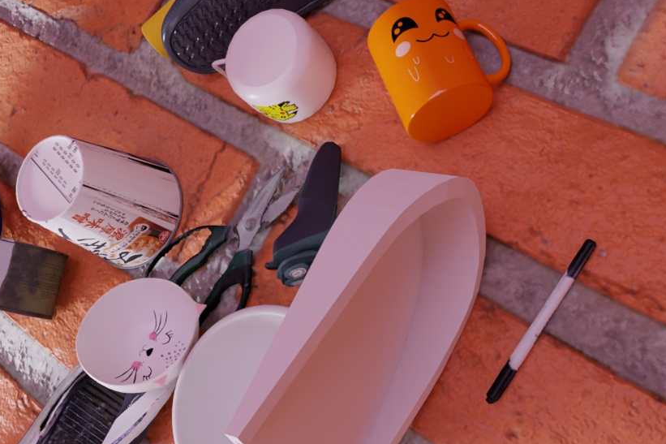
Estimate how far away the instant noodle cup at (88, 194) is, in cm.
74.5
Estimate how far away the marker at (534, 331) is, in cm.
58.7
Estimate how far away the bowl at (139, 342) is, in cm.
70.0
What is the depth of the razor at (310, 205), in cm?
67.0
